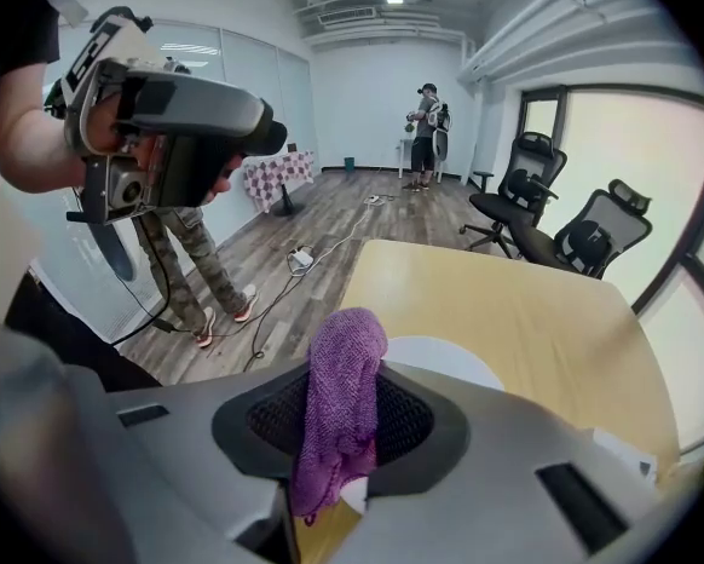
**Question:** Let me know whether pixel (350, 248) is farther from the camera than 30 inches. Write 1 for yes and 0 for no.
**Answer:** 1

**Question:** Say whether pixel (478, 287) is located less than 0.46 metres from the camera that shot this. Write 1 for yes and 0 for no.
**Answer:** 1

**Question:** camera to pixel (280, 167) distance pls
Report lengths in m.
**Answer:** Somewhere near 1.55 metres.

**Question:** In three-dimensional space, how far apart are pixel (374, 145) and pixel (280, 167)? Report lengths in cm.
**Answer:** Somewhere around 268 centimetres.

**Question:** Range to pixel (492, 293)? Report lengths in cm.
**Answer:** Maybe 21 centimetres.

